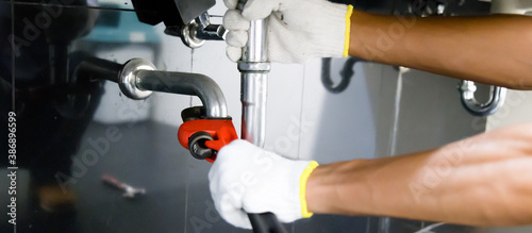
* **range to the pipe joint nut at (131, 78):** 43.9 inches
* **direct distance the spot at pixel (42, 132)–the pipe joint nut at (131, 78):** 6.1 inches
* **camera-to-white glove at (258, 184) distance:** 33.8 inches
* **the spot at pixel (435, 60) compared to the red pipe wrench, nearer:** The red pipe wrench
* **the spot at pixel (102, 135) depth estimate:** 44.4 inches
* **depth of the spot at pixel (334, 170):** 34.1 inches
